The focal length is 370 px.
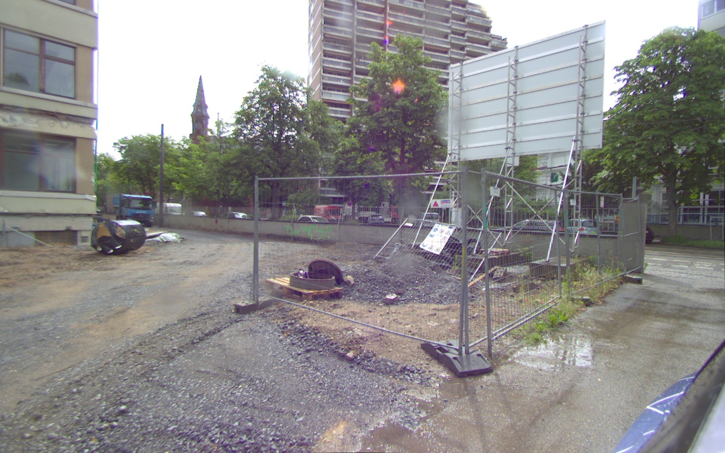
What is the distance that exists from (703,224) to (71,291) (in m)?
40.9

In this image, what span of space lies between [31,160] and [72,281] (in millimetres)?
12871

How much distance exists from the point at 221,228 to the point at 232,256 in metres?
15.8

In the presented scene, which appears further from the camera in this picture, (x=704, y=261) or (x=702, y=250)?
(x=702, y=250)

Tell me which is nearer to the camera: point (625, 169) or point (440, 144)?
point (440, 144)

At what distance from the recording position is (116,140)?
50.8 metres

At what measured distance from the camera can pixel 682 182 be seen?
28450 mm

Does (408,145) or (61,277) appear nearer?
(61,277)

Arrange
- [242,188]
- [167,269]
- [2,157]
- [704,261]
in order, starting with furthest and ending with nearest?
[242,188] → [2,157] → [704,261] → [167,269]

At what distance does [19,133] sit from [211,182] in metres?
19.6

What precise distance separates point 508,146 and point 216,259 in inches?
389

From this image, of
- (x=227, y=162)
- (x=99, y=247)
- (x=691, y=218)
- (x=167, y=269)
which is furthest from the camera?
(x=691, y=218)

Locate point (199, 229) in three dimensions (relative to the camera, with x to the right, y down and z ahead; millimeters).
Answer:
(-13015, 553, 30796)

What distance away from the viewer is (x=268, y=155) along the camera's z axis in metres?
27.5

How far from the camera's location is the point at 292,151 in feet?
91.5

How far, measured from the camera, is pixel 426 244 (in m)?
11.4

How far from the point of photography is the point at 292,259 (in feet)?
37.8

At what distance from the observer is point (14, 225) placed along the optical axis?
1620 cm

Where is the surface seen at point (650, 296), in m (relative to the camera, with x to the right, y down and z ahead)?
(5.56, 1.35, 7.13)

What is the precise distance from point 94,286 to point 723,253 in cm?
2494

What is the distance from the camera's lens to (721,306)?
6.41 m

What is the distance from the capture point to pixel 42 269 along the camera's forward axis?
30.2 feet

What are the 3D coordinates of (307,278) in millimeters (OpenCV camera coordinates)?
(-909, 975, 6756)
